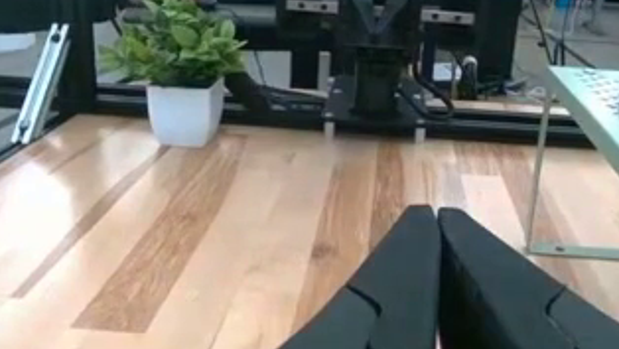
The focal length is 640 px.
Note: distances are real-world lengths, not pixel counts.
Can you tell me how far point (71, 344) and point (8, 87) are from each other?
1.721 ft

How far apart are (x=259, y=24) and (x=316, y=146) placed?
1.521ft

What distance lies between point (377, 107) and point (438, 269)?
2.269 feet

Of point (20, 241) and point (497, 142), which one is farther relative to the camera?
point (497, 142)

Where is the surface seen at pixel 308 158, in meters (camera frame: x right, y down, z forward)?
(0.001, -0.018, 0.688)

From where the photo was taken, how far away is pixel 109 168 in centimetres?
65.0

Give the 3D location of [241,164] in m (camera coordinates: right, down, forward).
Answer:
(-0.068, -0.011, 0.671)

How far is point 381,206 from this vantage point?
0.58 meters

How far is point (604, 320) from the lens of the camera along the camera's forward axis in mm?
65

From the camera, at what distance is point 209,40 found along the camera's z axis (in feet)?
2.13

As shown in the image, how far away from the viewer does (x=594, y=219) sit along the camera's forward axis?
56.2 cm

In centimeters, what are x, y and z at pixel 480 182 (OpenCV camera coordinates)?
(17.5, 0.8, 64.1)

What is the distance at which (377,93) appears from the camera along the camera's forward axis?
0.76 m

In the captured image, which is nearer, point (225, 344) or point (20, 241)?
point (225, 344)

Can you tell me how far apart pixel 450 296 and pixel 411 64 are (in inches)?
27.21

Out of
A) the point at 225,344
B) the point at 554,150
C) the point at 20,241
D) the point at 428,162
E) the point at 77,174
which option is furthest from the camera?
the point at 554,150

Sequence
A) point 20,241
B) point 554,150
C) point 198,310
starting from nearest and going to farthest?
point 198,310, point 20,241, point 554,150

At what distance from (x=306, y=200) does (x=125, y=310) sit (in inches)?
8.19

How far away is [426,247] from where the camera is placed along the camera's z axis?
0.09 meters

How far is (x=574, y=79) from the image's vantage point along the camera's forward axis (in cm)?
41.7

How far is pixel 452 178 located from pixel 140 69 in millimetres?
332

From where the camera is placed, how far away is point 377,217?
559mm

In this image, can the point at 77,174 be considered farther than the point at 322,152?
No
